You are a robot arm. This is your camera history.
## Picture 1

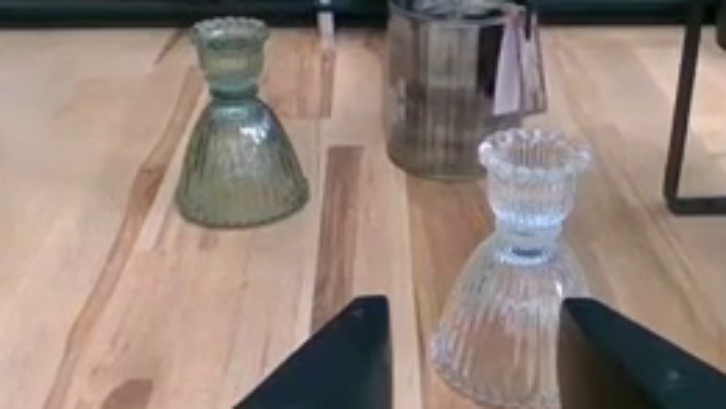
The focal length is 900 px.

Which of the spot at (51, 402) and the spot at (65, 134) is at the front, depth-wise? The spot at (51, 402)
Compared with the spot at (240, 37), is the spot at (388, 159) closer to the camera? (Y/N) N
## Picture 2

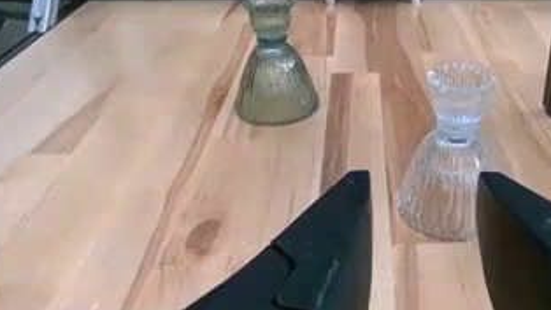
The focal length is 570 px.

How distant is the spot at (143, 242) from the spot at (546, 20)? 20.1 inches
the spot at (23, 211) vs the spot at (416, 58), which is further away The spot at (416, 58)
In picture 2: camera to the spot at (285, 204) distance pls 14.8 inches
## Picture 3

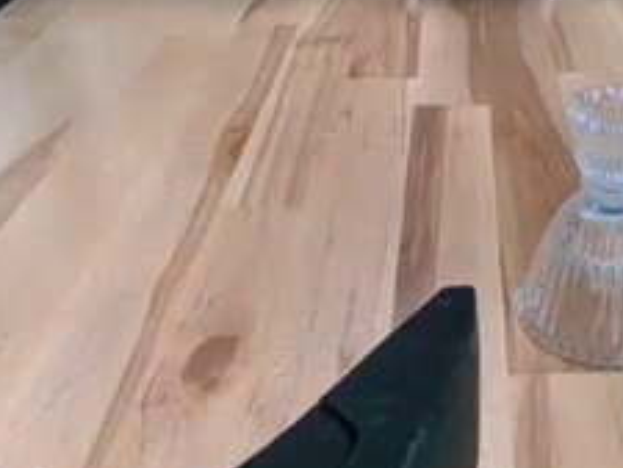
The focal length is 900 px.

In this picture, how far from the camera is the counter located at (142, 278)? 16.0 inches
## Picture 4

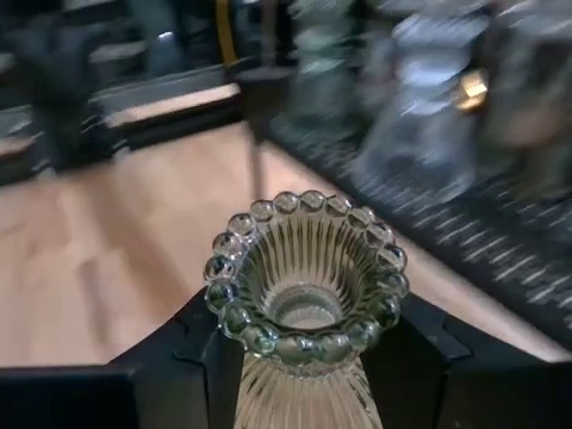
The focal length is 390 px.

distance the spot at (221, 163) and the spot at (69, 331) 12.4 inches
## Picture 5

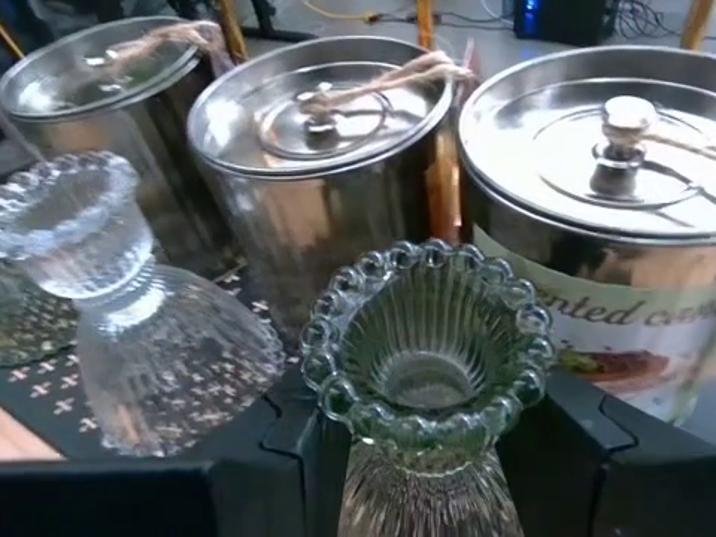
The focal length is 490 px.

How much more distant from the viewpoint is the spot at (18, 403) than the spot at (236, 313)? 1.1 inches
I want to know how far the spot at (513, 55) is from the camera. 94.9 inches
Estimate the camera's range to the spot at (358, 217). 5.0 inches
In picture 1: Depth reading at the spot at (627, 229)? 17.7 inches
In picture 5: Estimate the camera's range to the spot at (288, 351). 7.6 inches
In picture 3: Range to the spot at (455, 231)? 16.2 inches
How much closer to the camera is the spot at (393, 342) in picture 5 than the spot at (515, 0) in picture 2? 22.9 inches
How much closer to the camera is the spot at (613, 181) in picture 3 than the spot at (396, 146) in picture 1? 8.3 inches
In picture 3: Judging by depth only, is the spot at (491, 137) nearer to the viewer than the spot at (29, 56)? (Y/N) Y
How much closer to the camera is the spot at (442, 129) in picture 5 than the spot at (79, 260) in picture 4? 10.9 inches
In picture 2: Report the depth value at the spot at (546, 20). 24.2 inches
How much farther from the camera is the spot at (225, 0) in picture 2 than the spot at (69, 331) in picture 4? 16.1 inches
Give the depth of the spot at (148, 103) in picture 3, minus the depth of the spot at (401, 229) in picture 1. 4.1 inches
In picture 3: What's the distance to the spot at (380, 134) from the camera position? 19.8 inches
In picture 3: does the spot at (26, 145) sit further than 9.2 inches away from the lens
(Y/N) Y
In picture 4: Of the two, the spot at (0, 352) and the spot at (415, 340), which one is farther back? The spot at (0, 352)
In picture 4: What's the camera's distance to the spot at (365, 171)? 9.8 inches
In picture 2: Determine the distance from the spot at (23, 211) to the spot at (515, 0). 23.0 inches
